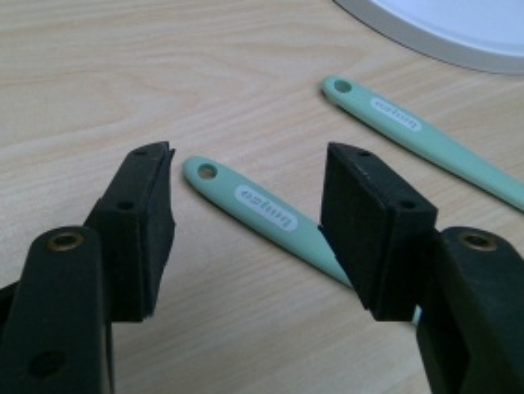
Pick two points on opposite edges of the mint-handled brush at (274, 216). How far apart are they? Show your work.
Actual size ≈ 1.3 cm
Edges: (263, 234), (283, 203)
Size in pixels = sqrt((283 - 263)^2 + (234 - 203)^2) = 37 px
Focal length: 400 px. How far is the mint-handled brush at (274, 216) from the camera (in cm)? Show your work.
Distance = focal length * actual size / size in pixels = 400 * 1.3 / 37 = 14.1 cm
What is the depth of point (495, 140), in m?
0.190
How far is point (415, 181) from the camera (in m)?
0.168
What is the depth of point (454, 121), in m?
0.192
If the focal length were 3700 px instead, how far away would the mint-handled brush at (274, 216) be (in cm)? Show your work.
Distance = focal length * actual size / size in pixels = 3700 * 1.3 / 37 = 130.0 cm
